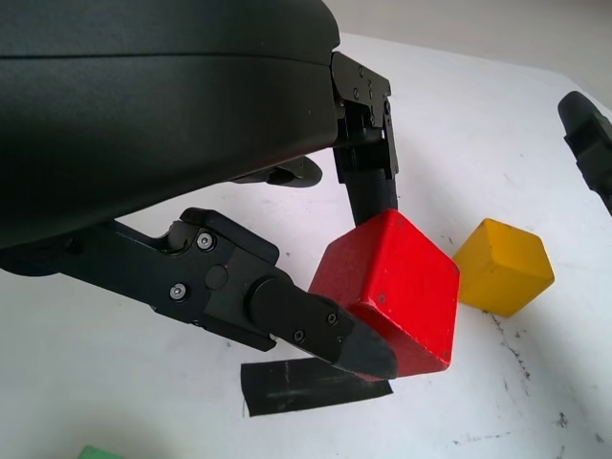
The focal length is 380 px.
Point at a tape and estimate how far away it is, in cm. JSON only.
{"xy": [306, 385], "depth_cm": 20.8}
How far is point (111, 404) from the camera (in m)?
0.180
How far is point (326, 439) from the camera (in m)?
0.193
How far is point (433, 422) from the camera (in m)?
0.212
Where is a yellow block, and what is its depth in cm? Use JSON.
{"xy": [504, 267], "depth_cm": 23.4}
